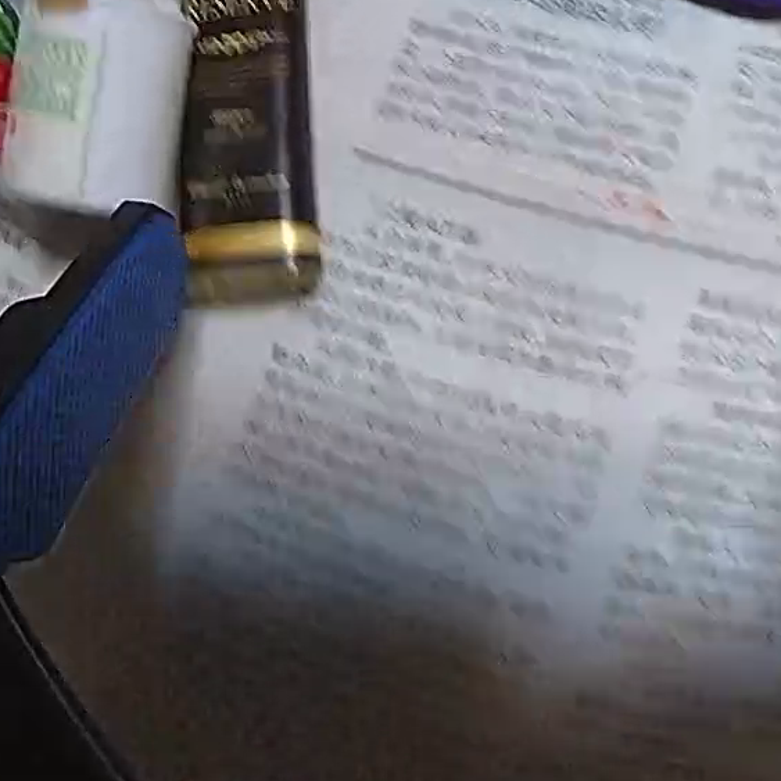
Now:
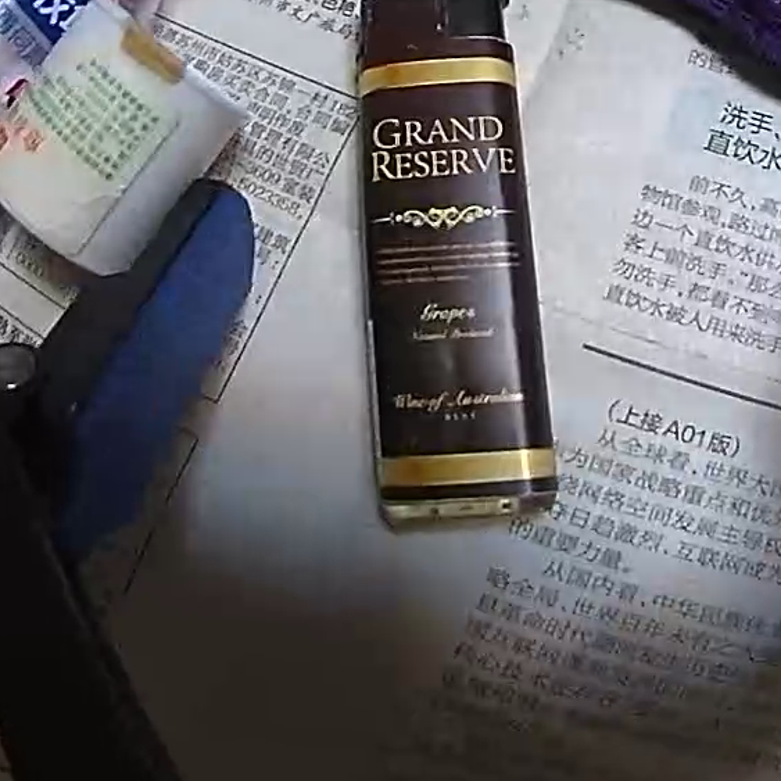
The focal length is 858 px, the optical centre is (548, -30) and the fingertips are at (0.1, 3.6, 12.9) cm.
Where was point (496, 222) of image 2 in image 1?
[277, 48]
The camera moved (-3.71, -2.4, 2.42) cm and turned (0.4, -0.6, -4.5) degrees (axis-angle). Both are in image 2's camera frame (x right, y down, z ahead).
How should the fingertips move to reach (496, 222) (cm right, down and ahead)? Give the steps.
Same point in image 1: (277, 48)
Lens distortion: small
Corrected for the turn = (277, 48) rotated by (-0.4, 0.6, 4.5) degrees = (281, 33)
Parallax in x = 281 - 496 = -215 px
Pixels from centre = 281 - 548 = -267 px
Depth = (focal length * move right - pixels from centre * move ahead) / parallax = (858 * (-3.71) - (-267) * 2.42) / (-215) = (-3183.18 - (-646.14)) / (-215) = -2537.04 / (-215) = 11.8 cm
Right of the camera = (x - centre x) * depth / focal length = (496 - 548) * 11.8 / 858 = -0.7 cm
Down from the camera = (y - centre y) * depth / focal length = (222 - (-30)) * 11.8 / 858 = 3.5 cm
From the fingertips = (right, down, depth) - fingertips = (-0.7, 3.5, 11.8) - (0.1, 3.6, 12.9) = (-0.8, -0.1, -1.1) cm
Between the fingers? yes
